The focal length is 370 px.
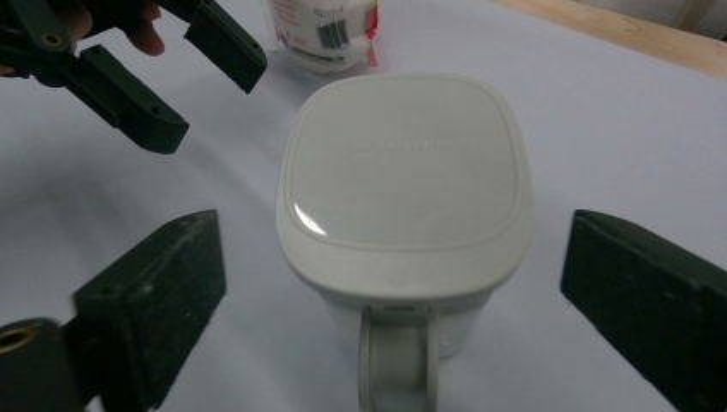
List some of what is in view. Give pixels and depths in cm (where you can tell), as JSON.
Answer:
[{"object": "pouch", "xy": [328, 28], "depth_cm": 27.9}, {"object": "container", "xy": [403, 172]}]

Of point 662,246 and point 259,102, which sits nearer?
point 662,246

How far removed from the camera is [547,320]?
190mm

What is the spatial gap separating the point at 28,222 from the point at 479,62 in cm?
37.2

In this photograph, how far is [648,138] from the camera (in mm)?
254

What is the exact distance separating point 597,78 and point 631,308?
11.29 inches

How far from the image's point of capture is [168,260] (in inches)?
2.69

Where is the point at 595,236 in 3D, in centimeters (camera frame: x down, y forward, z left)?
(0.7, 8.1, -5.1)

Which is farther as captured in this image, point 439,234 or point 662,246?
point 439,234

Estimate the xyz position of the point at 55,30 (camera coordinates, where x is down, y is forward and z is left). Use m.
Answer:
(-0.059, 0.124, 0.103)

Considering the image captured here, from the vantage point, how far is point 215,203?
0.259 metres

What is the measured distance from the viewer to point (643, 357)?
7.1 cm

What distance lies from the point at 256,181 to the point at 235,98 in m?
0.103

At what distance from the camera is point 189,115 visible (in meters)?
0.317

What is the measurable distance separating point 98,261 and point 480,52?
338 millimetres

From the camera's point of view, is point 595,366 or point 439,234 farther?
point 595,366

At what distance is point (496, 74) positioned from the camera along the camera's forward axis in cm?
31.0

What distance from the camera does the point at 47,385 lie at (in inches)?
2.07
